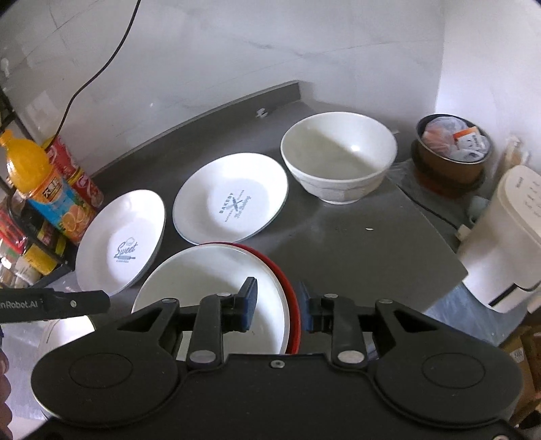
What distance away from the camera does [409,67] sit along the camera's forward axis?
585 millimetres

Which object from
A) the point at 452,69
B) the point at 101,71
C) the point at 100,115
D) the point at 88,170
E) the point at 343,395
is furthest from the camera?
the point at 452,69

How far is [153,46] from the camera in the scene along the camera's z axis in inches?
13.58

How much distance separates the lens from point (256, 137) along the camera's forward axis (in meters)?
0.482

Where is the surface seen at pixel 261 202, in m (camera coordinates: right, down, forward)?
(-0.028, -0.033, 0.368)

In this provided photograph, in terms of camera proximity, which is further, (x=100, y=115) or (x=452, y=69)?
(x=452, y=69)

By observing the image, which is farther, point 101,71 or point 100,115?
point 100,115

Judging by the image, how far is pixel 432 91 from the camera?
68.6 cm

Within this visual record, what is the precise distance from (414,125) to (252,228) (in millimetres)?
795

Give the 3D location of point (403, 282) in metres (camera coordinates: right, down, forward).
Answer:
(0.145, 0.068, 0.262)

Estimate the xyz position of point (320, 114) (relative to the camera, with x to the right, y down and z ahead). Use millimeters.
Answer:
(63, -172, 361)

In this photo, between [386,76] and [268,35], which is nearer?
[268,35]

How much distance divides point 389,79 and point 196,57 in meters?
0.541

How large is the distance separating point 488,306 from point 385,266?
38.2 cm

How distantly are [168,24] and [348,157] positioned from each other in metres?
0.426

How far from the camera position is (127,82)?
1.228 ft

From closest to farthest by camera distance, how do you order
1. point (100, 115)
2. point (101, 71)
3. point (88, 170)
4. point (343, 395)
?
point (343, 395), point (101, 71), point (100, 115), point (88, 170)

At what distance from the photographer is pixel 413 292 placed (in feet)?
0.826

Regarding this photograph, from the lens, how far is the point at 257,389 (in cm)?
4.6

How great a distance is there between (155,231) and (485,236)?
596 mm

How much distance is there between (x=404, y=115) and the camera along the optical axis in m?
0.733

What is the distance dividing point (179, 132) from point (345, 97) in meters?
0.442

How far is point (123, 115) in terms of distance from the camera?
1.380 feet
